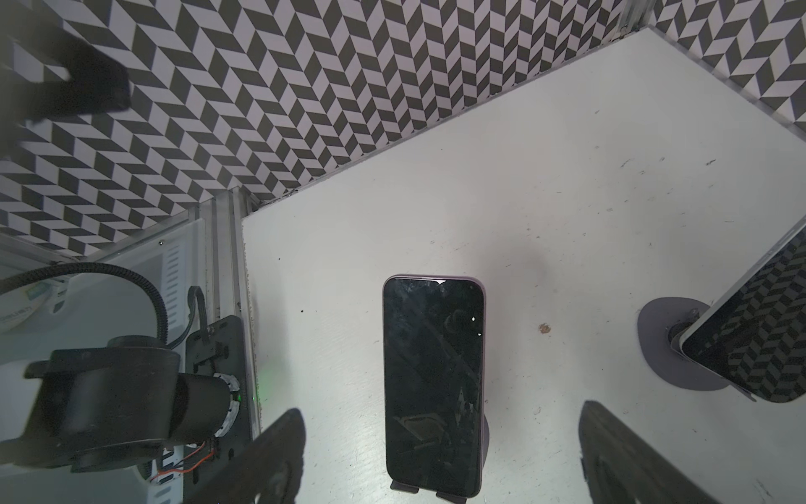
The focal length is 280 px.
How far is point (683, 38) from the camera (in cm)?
44.7
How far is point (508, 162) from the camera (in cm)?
39.2
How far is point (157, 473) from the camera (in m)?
0.31
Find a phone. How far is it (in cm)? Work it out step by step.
Position in the image: (432, 308)
Edges: (384, 385), (482, 387)
Size in pixels = sqrt((482 - 384)^2 + (387 - 385)^2) = 98 px
Physical size ≈ 6.9 cm
Distance = focal length * physical size / size in pixels = 280 * 6.9 / 98 = 19.7 cm
